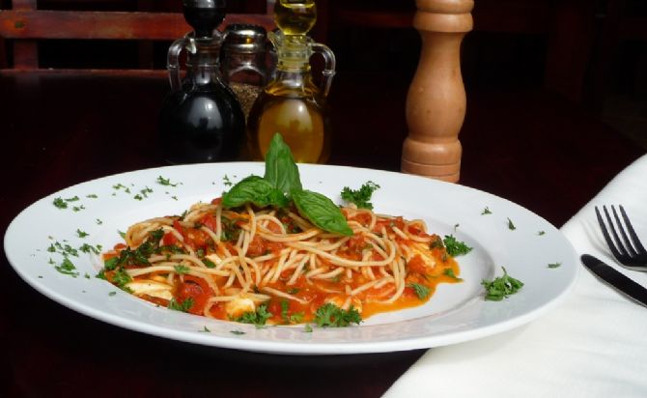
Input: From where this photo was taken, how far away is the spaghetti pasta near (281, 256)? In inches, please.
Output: 33.2 in.
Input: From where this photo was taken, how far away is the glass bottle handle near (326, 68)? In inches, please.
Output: 38.7 in.
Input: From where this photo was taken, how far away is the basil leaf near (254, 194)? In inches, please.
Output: 32.6 in.
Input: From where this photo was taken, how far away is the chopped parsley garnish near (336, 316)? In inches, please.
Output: 29.1 in.
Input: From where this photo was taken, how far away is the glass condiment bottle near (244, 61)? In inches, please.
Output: 41.9 in.
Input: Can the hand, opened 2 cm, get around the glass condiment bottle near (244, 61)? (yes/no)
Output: No.
